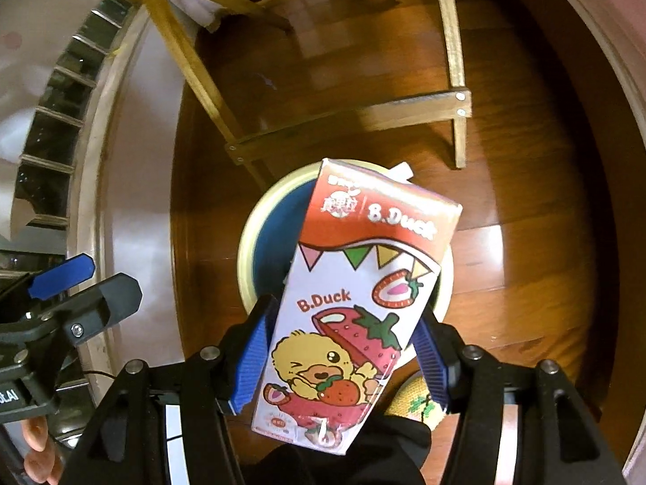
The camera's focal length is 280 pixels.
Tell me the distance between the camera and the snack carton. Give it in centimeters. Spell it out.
ten centimetres

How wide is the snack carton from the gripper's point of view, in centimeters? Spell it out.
five centimetres

